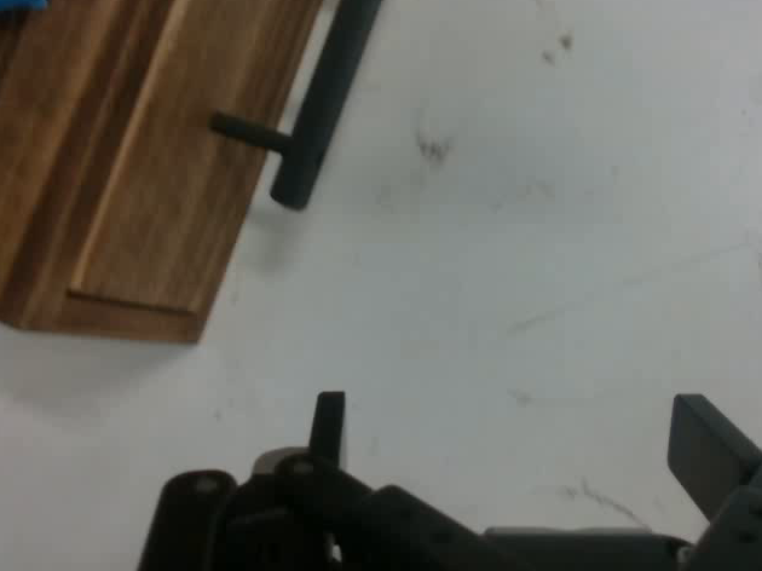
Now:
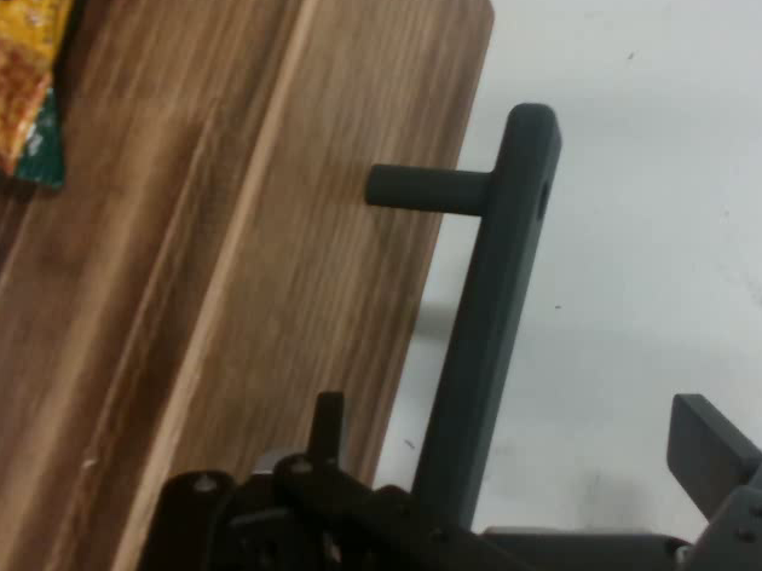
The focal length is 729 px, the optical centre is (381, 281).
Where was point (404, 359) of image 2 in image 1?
[310, 31]
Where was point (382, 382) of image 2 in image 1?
[295, 39]
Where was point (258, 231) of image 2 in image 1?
out of view
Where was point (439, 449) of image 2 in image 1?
[332, 50]
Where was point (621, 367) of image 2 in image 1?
[447, 44]
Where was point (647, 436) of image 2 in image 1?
[455, 85]
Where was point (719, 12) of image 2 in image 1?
out of view
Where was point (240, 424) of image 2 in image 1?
[216, 16]
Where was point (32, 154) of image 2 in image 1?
out of view
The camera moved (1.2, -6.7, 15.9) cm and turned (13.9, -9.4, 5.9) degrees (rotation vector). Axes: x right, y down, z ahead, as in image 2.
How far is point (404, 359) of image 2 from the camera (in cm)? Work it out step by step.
Same point in image 1: (310, 31)
Lens distortion: small
Corrected for the turn = (310, 31) rotated by (-13.9, 9.4, -5.9) degrees = (416, 220)
Disparity in y = 220 - 359 = -139 px
Pixels from centre = 220 - 281 = -61 px
Depth = (focal length · move down - pixels from centre · move ahead) / disparity = (729 · (-6.7) - (-61) · 15.9) / (-139) = (-4884.3 - (-969.9)) / (-139) = -3914.4 / (-139) = 28.2 cm
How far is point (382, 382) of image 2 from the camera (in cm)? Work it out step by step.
Same point in image 1: (295, 39)
Lens distortion: small
Corrected for the turn = (295, 39) rotated by (-13.9, 9.4, -5.9) degrees = (402, 229)
Disparity in y = 229 - 382 = -153 px
Pixels from centre = 229 - 281 = -52 px
Depth = (focal length · move down - pixels from centre · move ahead) / disparity = (729 · (-6.7) - (-52) · 15.9) / (-153) = (-4884.3 - (-826.8)) / (-153) = -4057.5 / (-153) = 26.5 cm
